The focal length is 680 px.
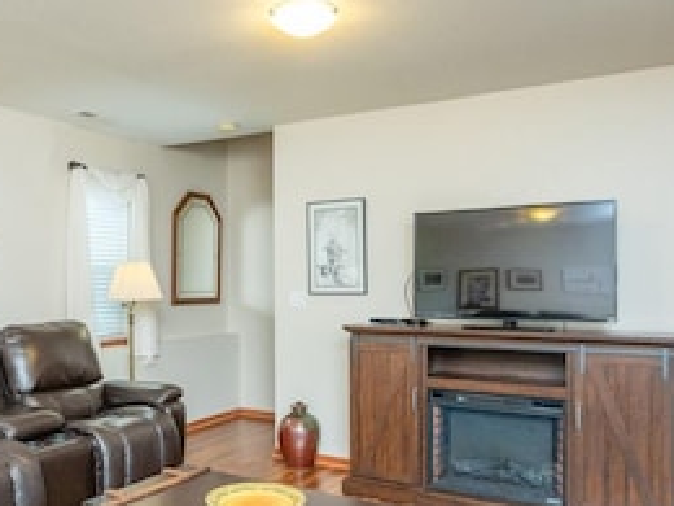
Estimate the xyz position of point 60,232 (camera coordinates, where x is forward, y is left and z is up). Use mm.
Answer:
(4743, 2015, 147)

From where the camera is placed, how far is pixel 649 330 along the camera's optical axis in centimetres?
403

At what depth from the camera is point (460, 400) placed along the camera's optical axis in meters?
4.07

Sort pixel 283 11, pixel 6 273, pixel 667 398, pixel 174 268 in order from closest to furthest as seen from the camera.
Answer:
1. pixel 283 11
2. pixel 667 398
3. pixel 6 273
4. pixel 174 268

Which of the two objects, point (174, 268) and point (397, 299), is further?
point (174, 268)

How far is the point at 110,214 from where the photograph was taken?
5207 millimetres

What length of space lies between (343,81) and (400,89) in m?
0.41

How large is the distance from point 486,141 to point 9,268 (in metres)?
3.22

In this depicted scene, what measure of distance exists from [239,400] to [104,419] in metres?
2.88

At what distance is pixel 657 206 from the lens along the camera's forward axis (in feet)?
13.3

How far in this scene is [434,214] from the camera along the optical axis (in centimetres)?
435

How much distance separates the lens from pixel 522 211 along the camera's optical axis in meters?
4.09

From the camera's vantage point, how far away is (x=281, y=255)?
5111 mm

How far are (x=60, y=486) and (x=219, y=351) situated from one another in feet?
10.2

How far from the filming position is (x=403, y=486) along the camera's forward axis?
4067mm

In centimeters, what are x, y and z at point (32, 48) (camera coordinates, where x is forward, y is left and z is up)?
(324, 151, 100)

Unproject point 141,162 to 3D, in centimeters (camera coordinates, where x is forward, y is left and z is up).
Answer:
(556, 165, 75)

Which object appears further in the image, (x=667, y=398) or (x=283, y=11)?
(x=667, y=398)

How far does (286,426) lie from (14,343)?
1897 millimetres

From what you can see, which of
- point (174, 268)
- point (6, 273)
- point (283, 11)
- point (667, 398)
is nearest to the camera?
point (283, 11)

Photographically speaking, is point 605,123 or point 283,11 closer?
point 283,11

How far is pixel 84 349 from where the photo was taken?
4186 mm

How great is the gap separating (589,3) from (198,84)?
206cm
